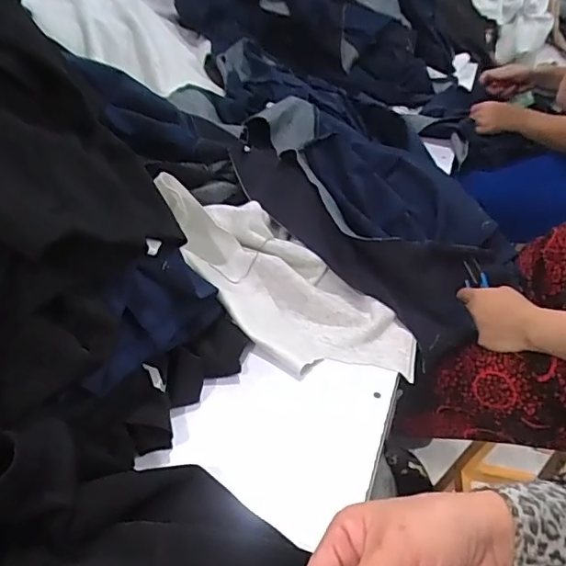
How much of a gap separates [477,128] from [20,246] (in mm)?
1059

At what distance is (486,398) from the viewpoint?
2.307 feet

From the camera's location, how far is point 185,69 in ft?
3.553

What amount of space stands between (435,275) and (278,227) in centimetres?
21.7

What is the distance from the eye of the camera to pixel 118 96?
2.624 feet

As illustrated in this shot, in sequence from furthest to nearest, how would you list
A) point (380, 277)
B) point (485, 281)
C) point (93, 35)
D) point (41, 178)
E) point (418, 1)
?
point (418, 1), point (93, 35), point (485, 281), point (380, 277), point (41, 178)

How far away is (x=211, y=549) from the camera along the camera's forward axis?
0.399 meters

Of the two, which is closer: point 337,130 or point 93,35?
point 337,130

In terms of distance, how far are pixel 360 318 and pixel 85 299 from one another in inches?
13.14

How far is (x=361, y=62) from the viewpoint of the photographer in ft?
4.223

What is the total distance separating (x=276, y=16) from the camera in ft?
4.164

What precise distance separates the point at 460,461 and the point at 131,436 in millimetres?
926

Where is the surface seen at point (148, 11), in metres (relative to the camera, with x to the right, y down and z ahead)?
(-0.293, -0.591, 1.180)

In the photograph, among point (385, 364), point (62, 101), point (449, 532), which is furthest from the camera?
point (385, 364)

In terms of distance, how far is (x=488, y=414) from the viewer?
719 mm

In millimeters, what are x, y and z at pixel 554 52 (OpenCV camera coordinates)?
(1093, -926, 2180)

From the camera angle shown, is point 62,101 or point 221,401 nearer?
point 62,101

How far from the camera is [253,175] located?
0.754 m

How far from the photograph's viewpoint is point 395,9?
1.290 metres

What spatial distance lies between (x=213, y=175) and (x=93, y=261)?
13.48 inches

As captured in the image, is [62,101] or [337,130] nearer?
[62,101]

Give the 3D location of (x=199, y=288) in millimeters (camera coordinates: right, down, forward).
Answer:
(-87, 6, 570)

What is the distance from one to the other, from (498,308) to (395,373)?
198 millimetres
